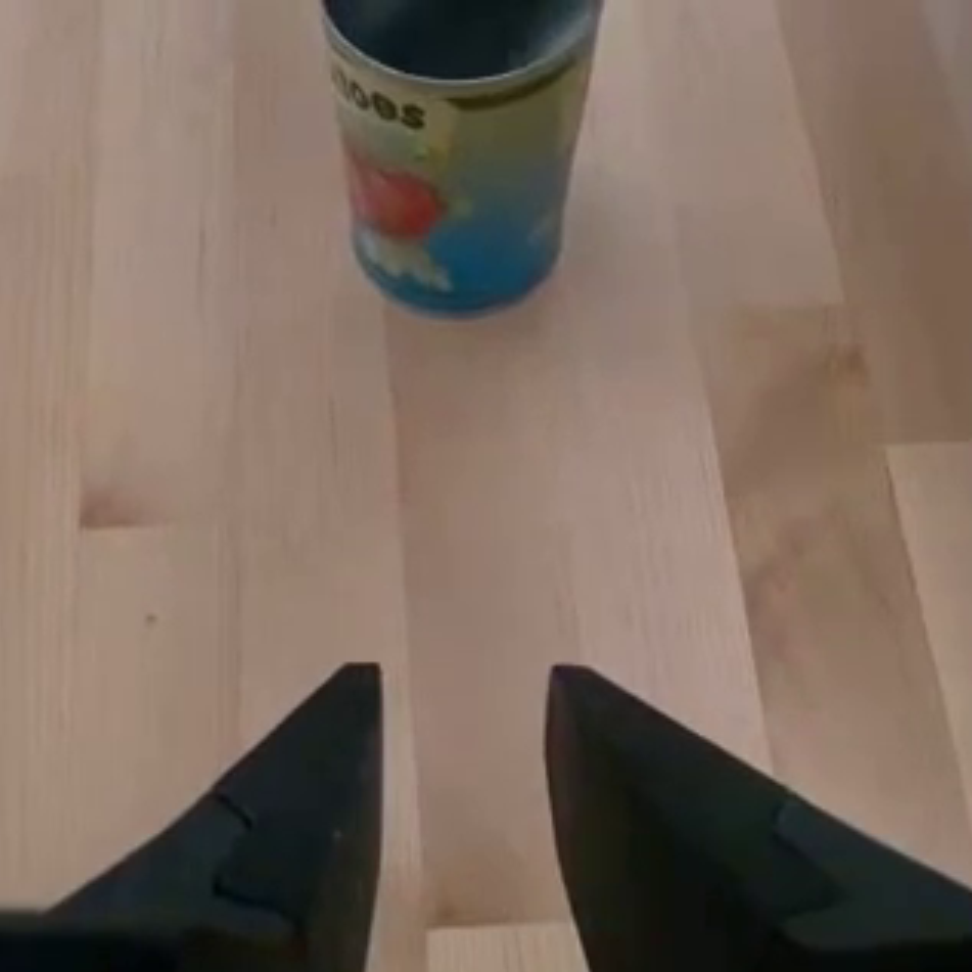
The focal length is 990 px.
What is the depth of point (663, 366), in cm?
29.8
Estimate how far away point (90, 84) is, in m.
0.345
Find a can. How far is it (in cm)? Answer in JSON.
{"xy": [455, 154], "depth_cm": 23.9}
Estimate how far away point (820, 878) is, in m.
0.062
